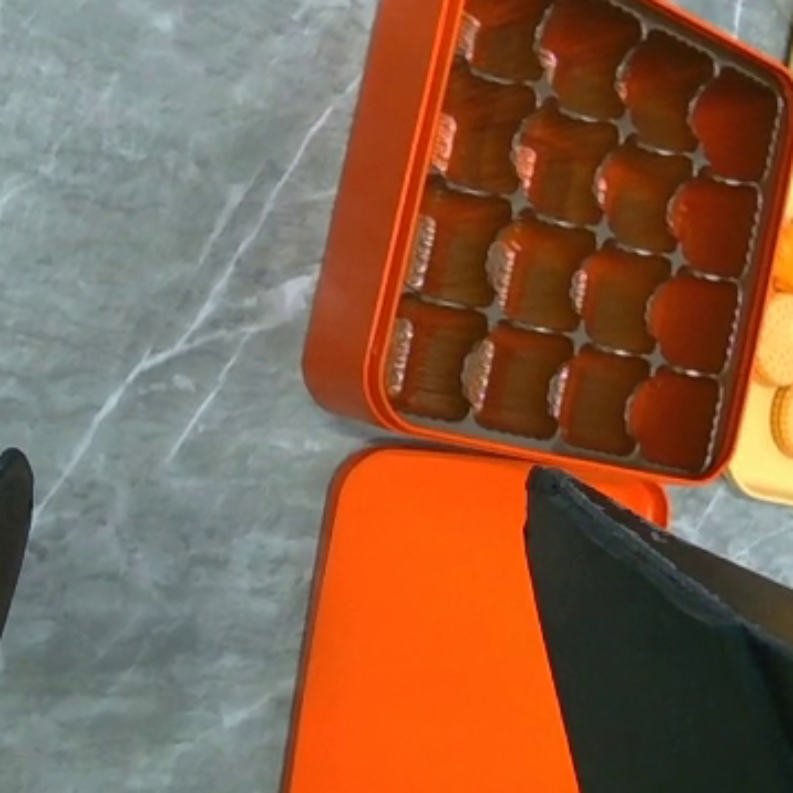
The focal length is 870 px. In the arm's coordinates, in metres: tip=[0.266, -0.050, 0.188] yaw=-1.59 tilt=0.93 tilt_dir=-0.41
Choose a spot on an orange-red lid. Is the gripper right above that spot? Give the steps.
Orange-red lid: pixel (428, 747)
Going straight down, the gripper lands at: (71, 403)
Error right in the picture: about 0.156 m
Error up in the picture: about -0.159 m
Picture right, in the arm's axes = (cos(yaw), sin(yaw)) = (cos(-1.59), sin(-1.59)) = (-0.019, -1.000)
Picture up, in the arm's axes = (-sin(yaw), cos(yaw)) = (1.000, -0.019)
Move = error right * picture right + error up * picture up = 0.156 * (-0.019, -1.000) + (-0.159) * (1.000, -0.019) = (-0.162, -0.153) m
New position = tip + move = (0.266, -0.050) + (-0.162, -0.153) = (0.104, -0.203) m
Length of the move = sqrt((-0.162)^2 + (-0.153)^2) = 0.223 m
Lined up (within 0.02 m)? 0.223 >= 0.02, so no
